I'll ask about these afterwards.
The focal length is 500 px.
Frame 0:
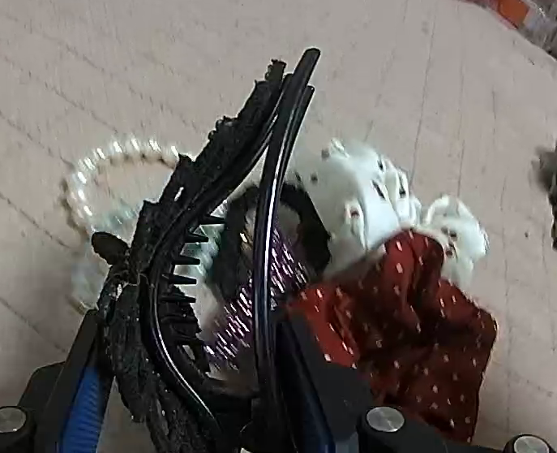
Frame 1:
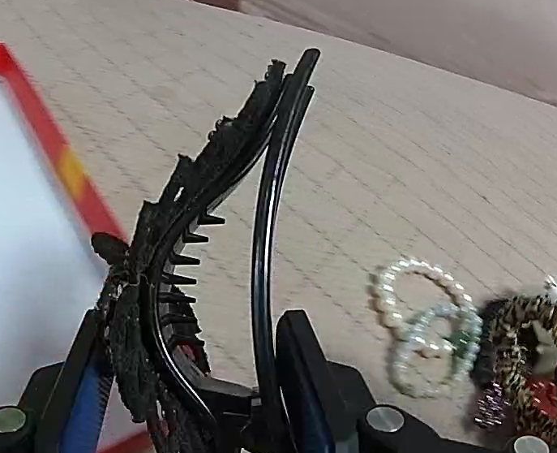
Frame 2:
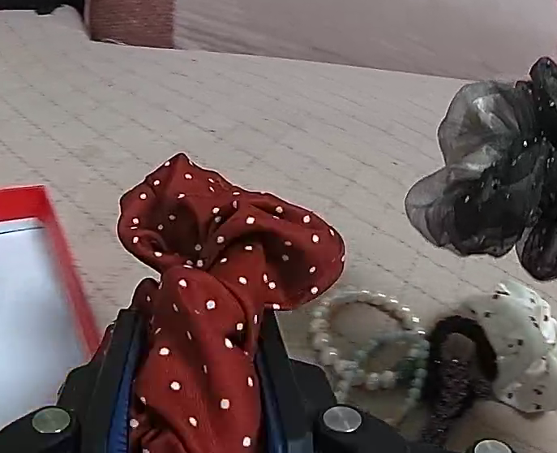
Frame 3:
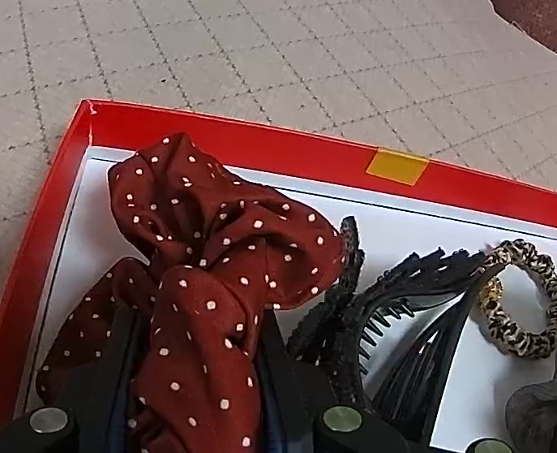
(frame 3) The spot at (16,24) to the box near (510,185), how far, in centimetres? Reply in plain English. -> The 3D distance between the spot at (16,24) and the box near (510,185) comes to 26.7 centimeters.
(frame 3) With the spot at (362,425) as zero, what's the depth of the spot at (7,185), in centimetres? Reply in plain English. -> Depth-wise, the spot at (7,185) exceeds the spot at (362,425) by 8.7 centimeters.
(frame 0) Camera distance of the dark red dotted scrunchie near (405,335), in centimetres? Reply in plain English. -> The dark red dotted scrunchie near (405,335) lies at roughly 16.8 centimeters from the camera.
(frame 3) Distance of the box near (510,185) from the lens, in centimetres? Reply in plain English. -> Measured from the camera, the box near (510,185) is 21.5 centimeters away.
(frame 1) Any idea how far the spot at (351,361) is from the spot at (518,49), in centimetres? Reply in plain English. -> Going straight from the spot at (351,361) to the spot at (518,49) covers 61.2 centimeters.
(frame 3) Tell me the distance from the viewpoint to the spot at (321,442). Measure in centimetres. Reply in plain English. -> The camera's distance to the spot at (321,442) comes out to 7.7 centimeters.
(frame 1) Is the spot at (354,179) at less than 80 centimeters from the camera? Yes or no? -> yes
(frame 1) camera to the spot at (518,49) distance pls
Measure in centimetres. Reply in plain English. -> The spot at (518,49) has a depth from the camera of 64.4 centimeters.
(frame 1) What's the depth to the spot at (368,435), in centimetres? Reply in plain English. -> The spot at (368,435) sits 7.6 centimeters from the camera.
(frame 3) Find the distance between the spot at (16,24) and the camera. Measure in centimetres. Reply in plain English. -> Relative to the camera, the spot at (16,24) sits at a depth of 22.8 centimeters.
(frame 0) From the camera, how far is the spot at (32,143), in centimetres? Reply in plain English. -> The camera sees the spot at (32,143) at a depth of 20.0 centimeters.
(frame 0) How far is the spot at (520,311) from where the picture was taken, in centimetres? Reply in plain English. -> The distance between the lens and the spot at (520,311) is 24.3 centimeters.
